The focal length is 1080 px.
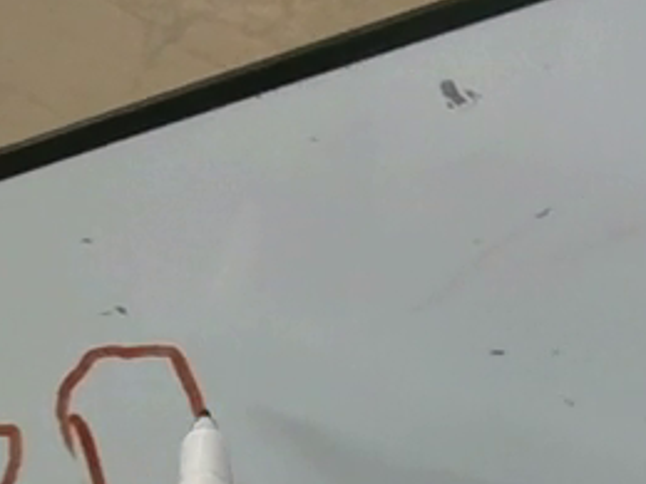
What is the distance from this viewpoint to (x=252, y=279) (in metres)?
0.196

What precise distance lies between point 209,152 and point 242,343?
0.036 m

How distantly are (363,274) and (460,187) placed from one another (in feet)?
0.074

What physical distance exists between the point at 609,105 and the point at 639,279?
31 mm

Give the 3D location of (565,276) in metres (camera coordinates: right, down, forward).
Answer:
(0.042, 0.007, 0.197)

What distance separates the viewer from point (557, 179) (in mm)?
193

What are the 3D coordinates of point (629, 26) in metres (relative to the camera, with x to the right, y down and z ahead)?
(0.050, -0.035, 0.188)

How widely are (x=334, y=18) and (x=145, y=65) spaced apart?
0.107 meters

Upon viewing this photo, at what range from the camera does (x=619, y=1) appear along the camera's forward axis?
0.187m

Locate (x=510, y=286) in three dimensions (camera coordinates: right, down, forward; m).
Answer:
(0.033, 0.008, 0.197)

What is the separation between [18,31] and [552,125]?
1.726ft

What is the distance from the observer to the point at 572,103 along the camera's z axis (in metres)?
0.191

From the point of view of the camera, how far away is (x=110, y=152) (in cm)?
19.1

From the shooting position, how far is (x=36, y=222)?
0.194 m

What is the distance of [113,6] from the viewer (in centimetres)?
64.5

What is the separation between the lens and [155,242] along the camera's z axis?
195 mm

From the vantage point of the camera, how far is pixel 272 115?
0.624 feet

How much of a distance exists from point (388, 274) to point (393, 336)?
12mm
